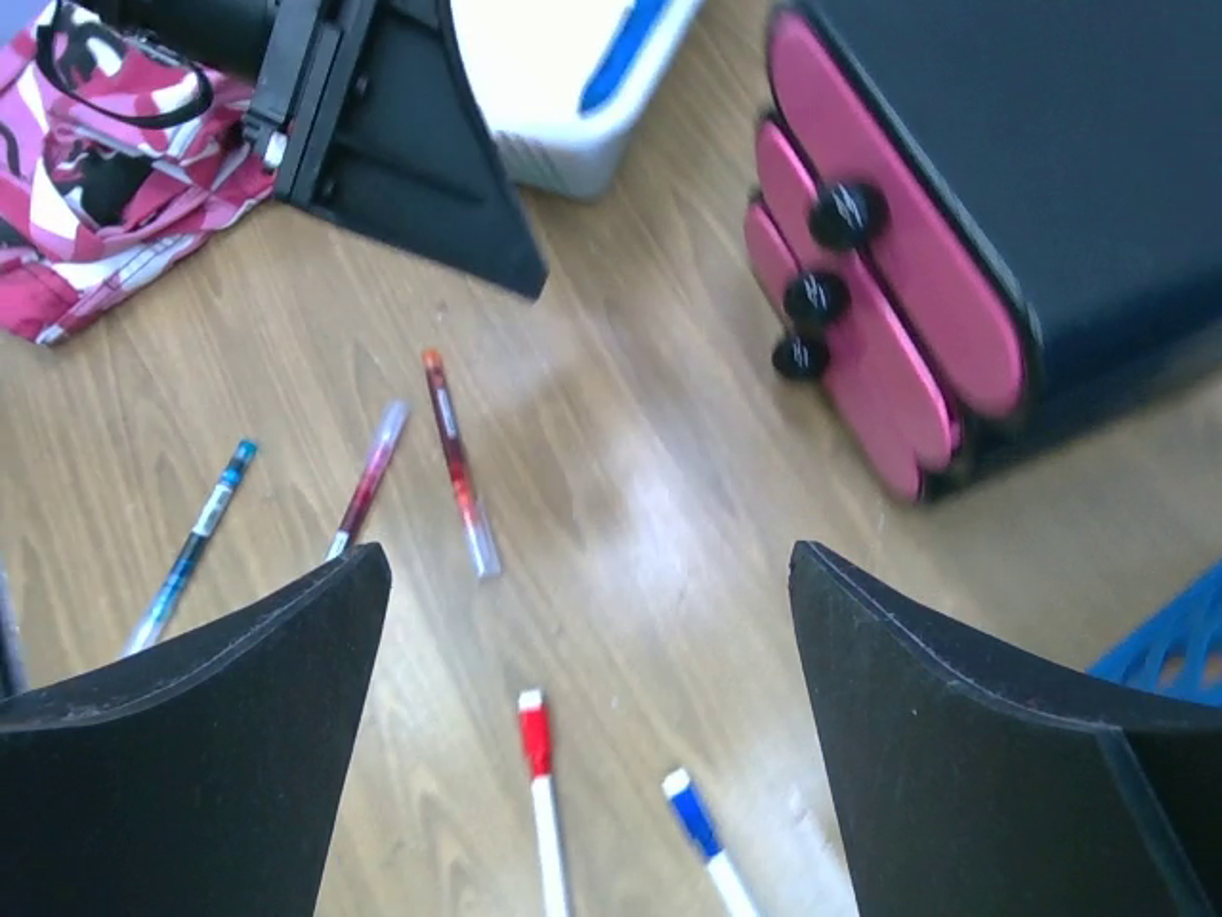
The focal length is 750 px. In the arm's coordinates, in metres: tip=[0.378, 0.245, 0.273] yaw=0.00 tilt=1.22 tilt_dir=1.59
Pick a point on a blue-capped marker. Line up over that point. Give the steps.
Blue-capped marker: at (680, 791)
Going straight down, the gripper lands at: (639, 669)
Gap right in the image ≈ 0.019 m
Gap up in the image ≈ -0.058 m
Image right, in the arm's axes = (cos(yaw), sin(yaw)) = (cos(0.00), sin(0.00)) = (1.000, 0.000)
Image up, in the arm's axes = (-sin(yaw), cos(yaw)) = (0.000, 1.000)
Move = gap right × image right + gap up × image up = 0.019 × (1.000, 0.000) + (-0.058) × (0.000, 1.000) = (0.019, -0.058) m
Goal = tip + move = (0.378, 0.245) + (0.019, -0.058) = (0.397, 0.187) m
Length of the move = √(0.019² + (-0.058)²) = 0.061 m
Lined up before the move (within 0.02 m)? 0.061 ≥ 0.02, so no
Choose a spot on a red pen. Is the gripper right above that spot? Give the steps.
Red pen: at (478, 530)
Going straight down, the gripper lands at: (639, 669)
Gap right in the image ≈ -0.087 m
Gap up in the image ≈ 0.075 m
Image right, in the arm's axes = (cos(yaw), sin(yaw)) = (cos(0.00), sin(0.00)) = (1.000, 0.000)
Image up, in the arm's axes = (-sin(yaw), cos(yaw)) = (0.000, 1.000)
Move = gap right × image right + gap up × image up = -0.087 × (1.000, 0.000) + 0.075 × (0.000, 1.000) = (-0.087, 0.075) m
Goal = tip + move = (0.378, 0.245) + (-0.087, 0.075) = (0.291, 0.320) m
Length of the move = √((-0.087)² + 0.075²) = 0.115 m
Lined up (within 0.02 m)? 0.115 ≥ 0.02, so no
